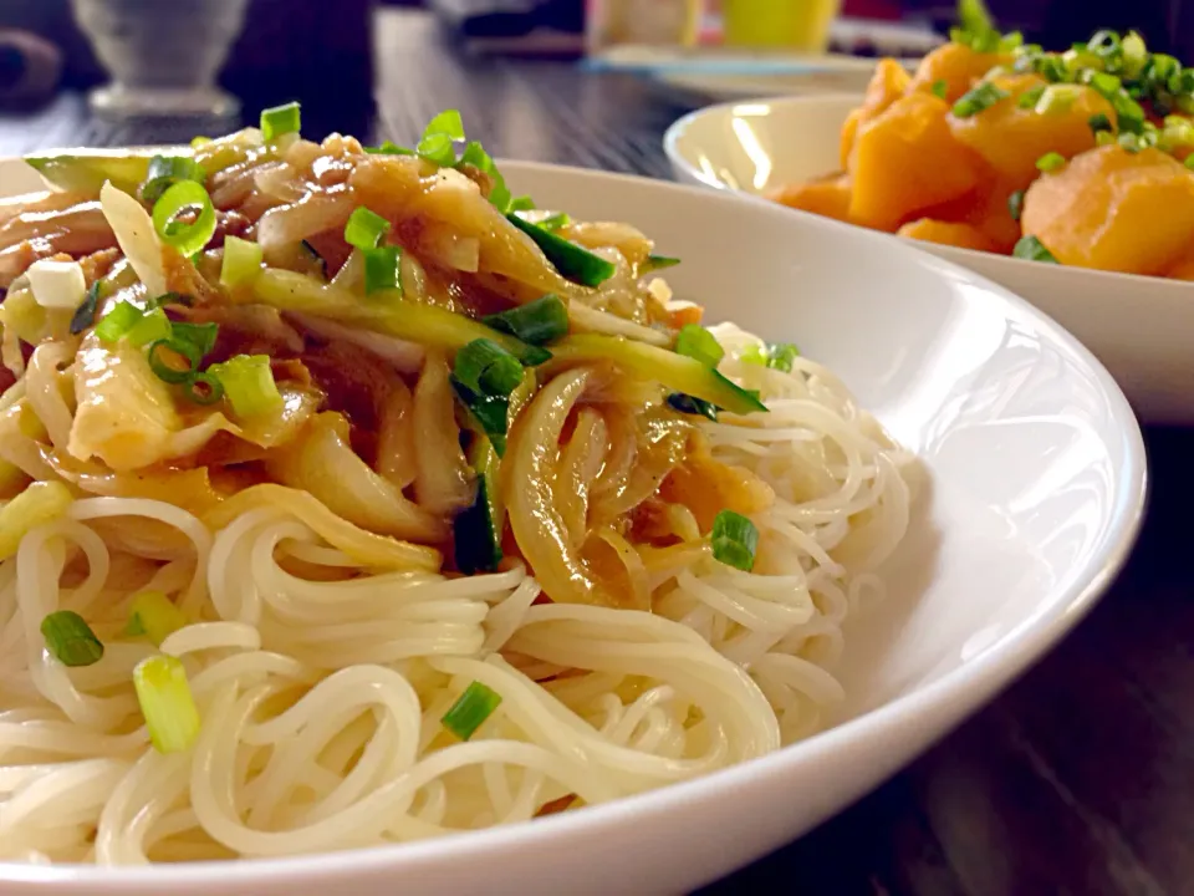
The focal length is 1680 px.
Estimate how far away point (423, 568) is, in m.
0.239
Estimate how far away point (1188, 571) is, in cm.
29.1
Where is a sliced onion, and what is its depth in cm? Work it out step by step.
Location: (134, 237)
Opposite edges: (107, 182), (163, 293)
Size in the image = √((163 − 107)² + (293 − 182)²) = 124 px
Actual size ≈ 1.8 cm
Distance from the camera = focal length × actual size / size in the image = 1680 × 1.8 / 124 = 24.4 cm
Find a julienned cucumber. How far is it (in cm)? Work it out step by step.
Location: (658, 368)
Opposite edges: (556, 341), (765, 406)
Size in the image = √((765 − 556)² + (406 − 341)²) = 219 px
Actual size ≈ 3.4 cm
Distance from the camera = focal length × actual size / size in the image = 1680 × 3.4 / 219 = 26.1 cm
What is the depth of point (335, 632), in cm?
23.5
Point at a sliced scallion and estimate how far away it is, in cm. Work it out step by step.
Location: (167, 703)
Opposite edges: (153, 656), (179, 751)
Size in the image = √((179 − 153)² + (751 − 656)²) = 98 px
Actual size ≈ 1.3 cm
Distance from the camera = focal length × actual size / size in the image = 1680 × 1.3 / 98 = 22.3 cm
